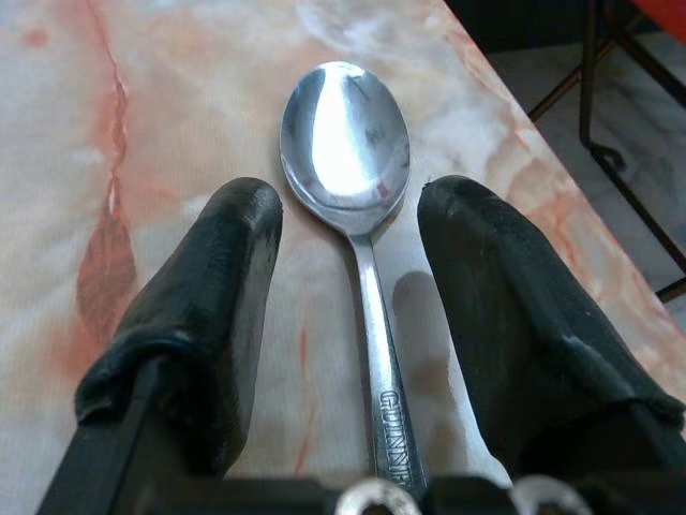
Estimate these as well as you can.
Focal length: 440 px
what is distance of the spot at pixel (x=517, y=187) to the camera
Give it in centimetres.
It's roughly 15.0 cm from the lens.
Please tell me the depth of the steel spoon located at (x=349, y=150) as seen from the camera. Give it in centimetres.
It's about 13.4 cm away.
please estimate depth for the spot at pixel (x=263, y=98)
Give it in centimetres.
Around 15.4 cm.
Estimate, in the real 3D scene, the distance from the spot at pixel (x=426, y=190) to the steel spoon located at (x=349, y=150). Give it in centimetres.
My estimate is 4.3 cm.
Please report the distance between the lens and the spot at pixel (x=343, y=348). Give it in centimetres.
Looks like 10.5 cm.
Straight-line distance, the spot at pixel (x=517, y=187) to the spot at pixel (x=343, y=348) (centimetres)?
My estimate is 8.8 cm.
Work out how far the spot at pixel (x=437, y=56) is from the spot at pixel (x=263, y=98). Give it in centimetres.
It's about 8.1 cm.
